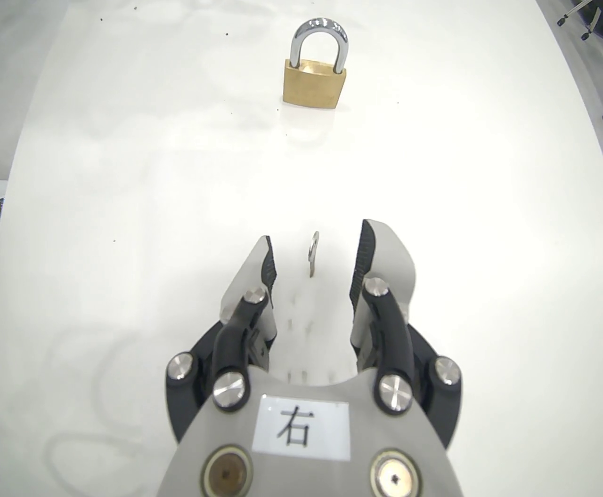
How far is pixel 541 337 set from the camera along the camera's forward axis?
17.0 cm

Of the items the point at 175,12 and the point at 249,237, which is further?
the point at 175,12

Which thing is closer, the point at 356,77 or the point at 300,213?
the point at 300,213

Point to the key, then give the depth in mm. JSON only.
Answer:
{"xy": [313, 253], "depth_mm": 157}

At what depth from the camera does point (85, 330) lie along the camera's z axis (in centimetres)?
12.8

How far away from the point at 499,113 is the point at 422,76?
0.088 meters

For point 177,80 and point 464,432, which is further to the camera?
point 177,80

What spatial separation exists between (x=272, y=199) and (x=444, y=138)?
0.162 m

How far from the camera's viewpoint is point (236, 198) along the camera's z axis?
0.519ft

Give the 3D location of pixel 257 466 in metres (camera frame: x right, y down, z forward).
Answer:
(-0.011, 0.053, 0.047)

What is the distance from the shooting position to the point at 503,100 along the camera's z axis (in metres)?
0.220

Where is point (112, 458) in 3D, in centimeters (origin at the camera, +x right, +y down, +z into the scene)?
(-11.6, 13.3, 11.4)

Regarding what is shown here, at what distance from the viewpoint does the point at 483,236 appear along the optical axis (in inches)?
7.09

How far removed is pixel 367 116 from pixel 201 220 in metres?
0.158

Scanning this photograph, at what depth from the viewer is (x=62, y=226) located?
0.139 metres

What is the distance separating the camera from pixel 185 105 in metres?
0.170

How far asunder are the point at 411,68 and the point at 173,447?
0.350 meters

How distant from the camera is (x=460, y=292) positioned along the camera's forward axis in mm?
166
